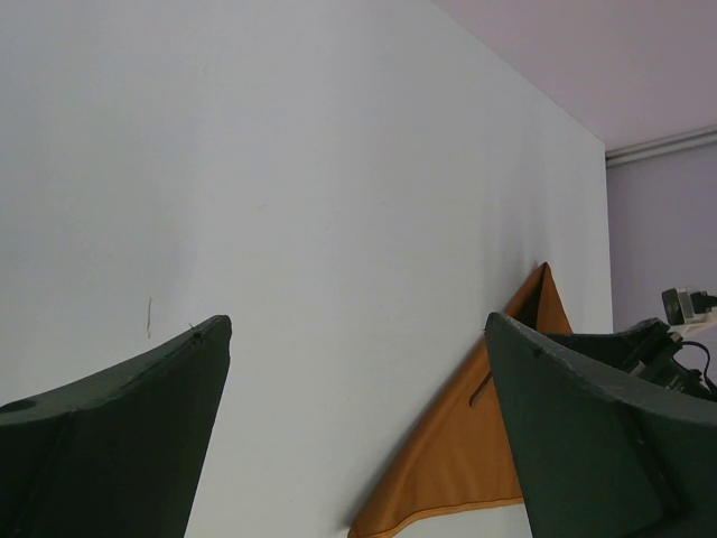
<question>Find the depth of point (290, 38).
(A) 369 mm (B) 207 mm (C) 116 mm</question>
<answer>A</answer>
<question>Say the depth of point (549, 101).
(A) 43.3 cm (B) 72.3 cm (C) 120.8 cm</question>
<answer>B</answer>
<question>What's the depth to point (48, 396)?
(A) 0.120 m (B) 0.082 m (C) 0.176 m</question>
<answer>B</answer>
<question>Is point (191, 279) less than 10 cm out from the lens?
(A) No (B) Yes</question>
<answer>A</answer>
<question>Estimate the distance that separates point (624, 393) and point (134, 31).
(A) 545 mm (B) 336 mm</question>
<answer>B</answer>
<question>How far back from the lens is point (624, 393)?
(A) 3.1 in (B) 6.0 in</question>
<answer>A</answer>
